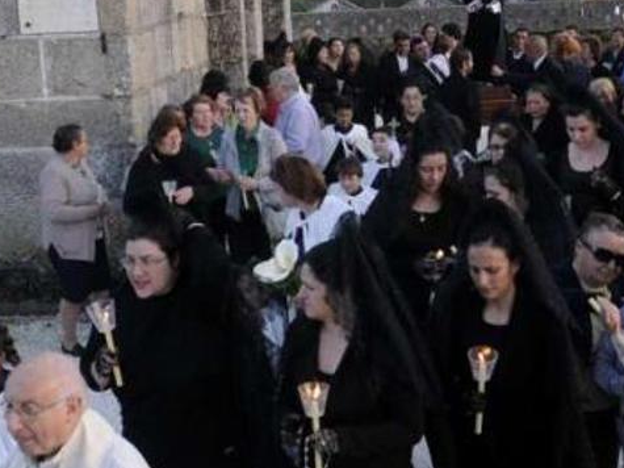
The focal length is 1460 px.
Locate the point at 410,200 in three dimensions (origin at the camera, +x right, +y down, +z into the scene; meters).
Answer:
(0.48, -0.16, 7.06)

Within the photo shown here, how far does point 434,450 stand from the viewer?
5093 mm

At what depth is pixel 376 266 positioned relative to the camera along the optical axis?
4902mm

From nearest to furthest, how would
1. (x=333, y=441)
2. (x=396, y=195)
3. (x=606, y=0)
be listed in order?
(x=333, y=441), (x=396, y=195), (x=606, y=0)

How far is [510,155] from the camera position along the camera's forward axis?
7.28m

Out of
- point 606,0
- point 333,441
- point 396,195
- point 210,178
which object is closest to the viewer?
point 333,441

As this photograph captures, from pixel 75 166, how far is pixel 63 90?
154cm

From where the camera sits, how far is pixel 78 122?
10463mm

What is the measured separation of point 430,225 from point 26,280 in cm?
453

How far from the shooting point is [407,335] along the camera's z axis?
4.87 m

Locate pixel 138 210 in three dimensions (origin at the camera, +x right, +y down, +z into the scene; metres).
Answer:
(-0.62, -0.08, 5.19)

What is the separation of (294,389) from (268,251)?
5.52 m

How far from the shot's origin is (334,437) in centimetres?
471

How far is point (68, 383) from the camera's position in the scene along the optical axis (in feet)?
12.2

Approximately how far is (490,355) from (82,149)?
4.71 metres

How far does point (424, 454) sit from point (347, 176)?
1715 millimetres

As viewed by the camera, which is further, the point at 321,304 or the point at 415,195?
the point at 415,195

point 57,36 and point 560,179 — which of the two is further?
point 57,36

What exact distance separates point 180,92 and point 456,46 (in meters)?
4.34

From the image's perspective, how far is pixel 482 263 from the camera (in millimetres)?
4963

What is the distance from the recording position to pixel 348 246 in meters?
4.84

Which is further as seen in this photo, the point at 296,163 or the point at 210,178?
the point at 210,178

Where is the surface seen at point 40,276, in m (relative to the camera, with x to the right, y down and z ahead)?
(-1.99, 0.31, 10.69)
